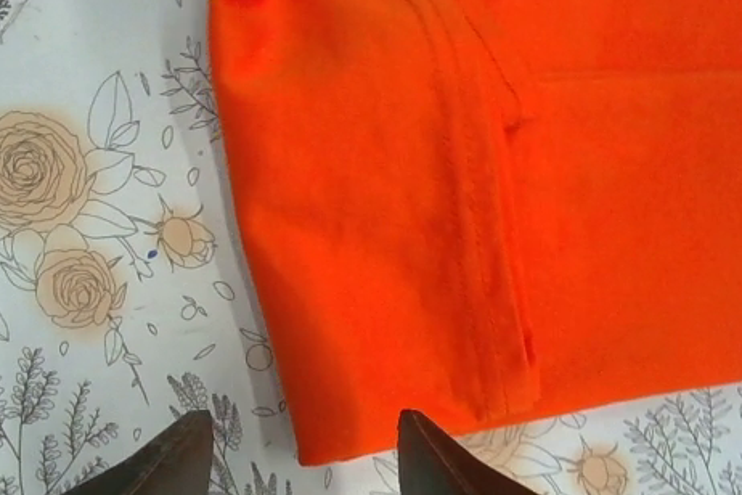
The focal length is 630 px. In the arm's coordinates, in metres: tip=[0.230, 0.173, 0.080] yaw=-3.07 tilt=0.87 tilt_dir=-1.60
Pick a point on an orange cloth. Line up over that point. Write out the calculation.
Orange cloth: at (527, 172)
Going straight down, the gripper lands at: (285, 403)
Offset right in the image ≈ 0.083 m
Offset up in the image ≈ 0.077 m
Image right, in the arm's axes = (cos(yaw), sin(yaw)) = (cos(-3.07), sin(-3.07)) = (-0.997, -0.072)
Image up, in the arm's axes = (-sin(yaw), cos(yaw)) = (0.072, -0.997)
Move = offset right * image right + offset up * image up = 0.083 * (-0.997, -0.072) + 0.077 * (0.072, -0.997) = (-0.077, -0.083) m
New position = tip + move = (0.230, 0.173) + (-0.077, -0.083) = (0.153, 0.090) m
Distance to move = sqrt((-0.077)^2 + (-0.083)^2) = 0.113 m
Already lined up (within 0.02 m)? 0.113 >= 0.02, so no
